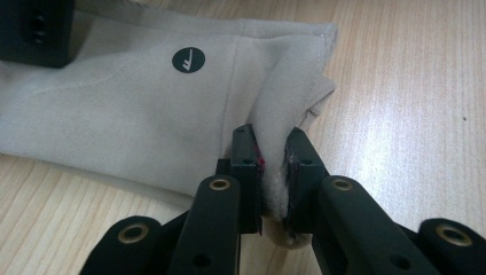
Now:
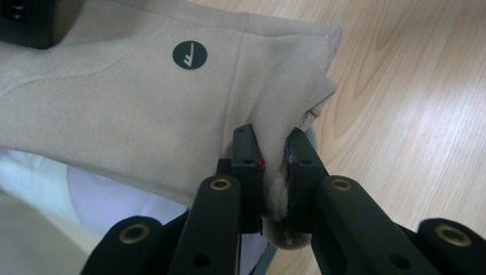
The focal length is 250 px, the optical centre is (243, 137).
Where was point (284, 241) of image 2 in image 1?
on the gripper
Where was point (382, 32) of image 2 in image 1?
out of view
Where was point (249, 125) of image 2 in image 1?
moved
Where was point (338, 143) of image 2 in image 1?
out of view
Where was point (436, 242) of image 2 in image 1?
on the gripper
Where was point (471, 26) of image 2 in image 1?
out of view
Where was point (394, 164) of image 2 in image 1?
out of view
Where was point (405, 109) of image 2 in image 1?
out of view
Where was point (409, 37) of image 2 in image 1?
out of view
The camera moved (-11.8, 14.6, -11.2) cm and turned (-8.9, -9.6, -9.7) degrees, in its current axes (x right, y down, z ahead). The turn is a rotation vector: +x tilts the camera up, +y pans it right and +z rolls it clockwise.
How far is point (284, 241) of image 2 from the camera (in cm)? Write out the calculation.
In image 1: it moves with the camera, so can't triangulate
Depth ~ 8.9 cm
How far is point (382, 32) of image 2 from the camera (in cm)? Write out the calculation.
In image 1: out of view, so can't triangulate
Depth ~ 22.2 cm
